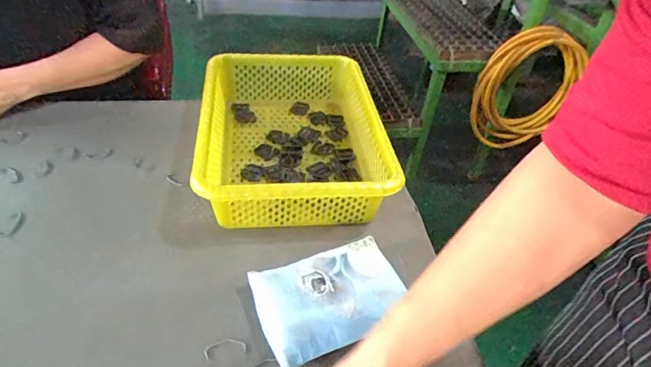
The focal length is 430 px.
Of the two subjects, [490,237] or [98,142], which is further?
[98,142]

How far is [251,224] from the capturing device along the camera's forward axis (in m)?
0.557

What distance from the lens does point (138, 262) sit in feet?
1.670

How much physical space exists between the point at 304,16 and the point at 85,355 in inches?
100.76

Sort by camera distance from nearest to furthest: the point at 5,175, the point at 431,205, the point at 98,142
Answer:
the point at 5,175
the point at 98,142
the point at 431,205

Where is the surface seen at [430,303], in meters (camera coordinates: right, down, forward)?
(0.073, 0.084, 0.304)

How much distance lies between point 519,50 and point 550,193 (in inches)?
44.16

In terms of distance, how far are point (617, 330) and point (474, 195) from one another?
132.6cm

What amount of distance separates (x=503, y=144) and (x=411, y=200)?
3.431ft

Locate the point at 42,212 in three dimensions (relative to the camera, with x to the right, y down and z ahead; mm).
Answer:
(-361, 37, 552)

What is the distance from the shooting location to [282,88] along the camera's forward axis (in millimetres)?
781

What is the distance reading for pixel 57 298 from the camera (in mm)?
460

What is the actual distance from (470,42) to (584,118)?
117.3cm

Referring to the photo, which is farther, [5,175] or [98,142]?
[98,142]

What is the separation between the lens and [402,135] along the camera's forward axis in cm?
145.0

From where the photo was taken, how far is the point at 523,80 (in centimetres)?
205.5

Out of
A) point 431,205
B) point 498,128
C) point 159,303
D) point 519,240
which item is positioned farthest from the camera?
point 431,205

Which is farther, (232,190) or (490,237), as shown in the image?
(232,190)

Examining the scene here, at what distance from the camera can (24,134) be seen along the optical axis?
654 millimetres

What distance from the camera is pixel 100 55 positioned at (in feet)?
2.366

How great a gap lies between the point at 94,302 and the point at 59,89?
0.442 meters

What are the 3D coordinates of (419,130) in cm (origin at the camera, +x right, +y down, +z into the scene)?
(31.4, -17.9, 145.4)

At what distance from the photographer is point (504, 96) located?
1424mm
